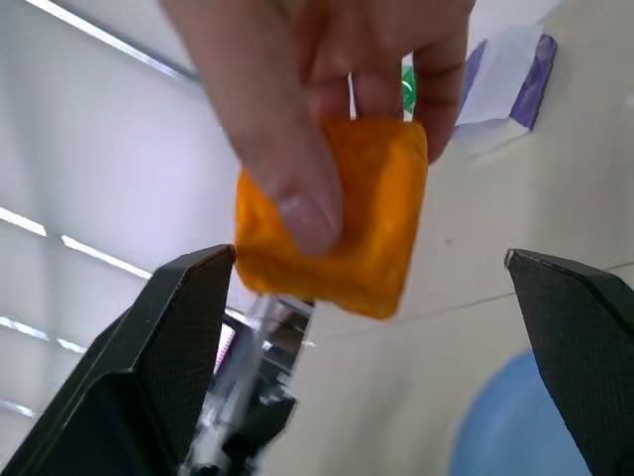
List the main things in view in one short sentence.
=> A hand holding a soft-looking orange object, two black gripper fingers, a rounded blue object, a white and purple item, and some blurry dark and clear items are in view.
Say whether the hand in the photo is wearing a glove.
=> No, it's bare.
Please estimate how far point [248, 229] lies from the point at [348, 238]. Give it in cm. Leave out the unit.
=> 2.7
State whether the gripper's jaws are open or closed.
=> Open.
